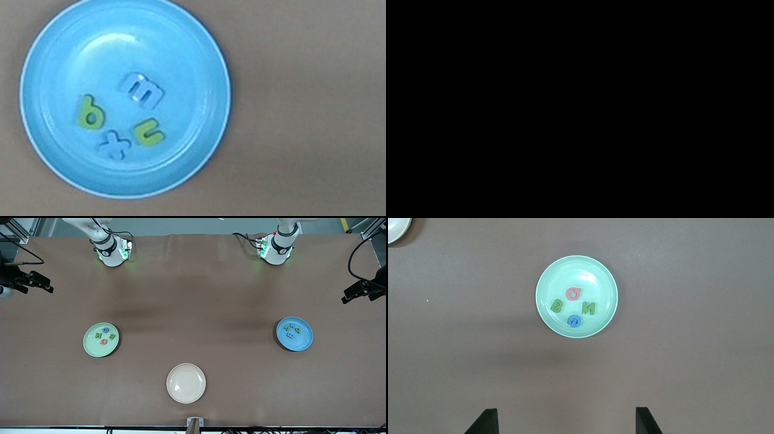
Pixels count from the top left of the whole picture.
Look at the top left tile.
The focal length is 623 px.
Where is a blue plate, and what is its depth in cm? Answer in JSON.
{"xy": [109, 37], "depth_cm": 60.4}
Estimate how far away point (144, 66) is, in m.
0.61
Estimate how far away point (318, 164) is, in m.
0.62
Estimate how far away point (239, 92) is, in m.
0.61
